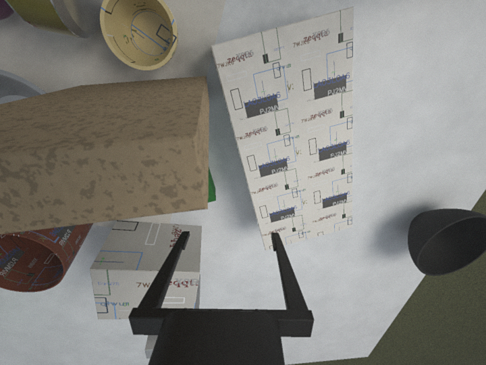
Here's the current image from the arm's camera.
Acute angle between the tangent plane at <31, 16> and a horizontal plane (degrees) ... 58
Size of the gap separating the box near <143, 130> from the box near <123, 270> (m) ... 0.14
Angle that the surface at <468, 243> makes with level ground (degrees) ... 68
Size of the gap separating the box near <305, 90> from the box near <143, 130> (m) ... 0.01
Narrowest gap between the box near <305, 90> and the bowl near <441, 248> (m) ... 0.12
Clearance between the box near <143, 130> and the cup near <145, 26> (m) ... 0.01
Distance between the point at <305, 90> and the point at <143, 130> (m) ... 0.17
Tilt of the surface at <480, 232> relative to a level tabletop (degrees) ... 71
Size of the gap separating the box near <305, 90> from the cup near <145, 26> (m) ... 0.03
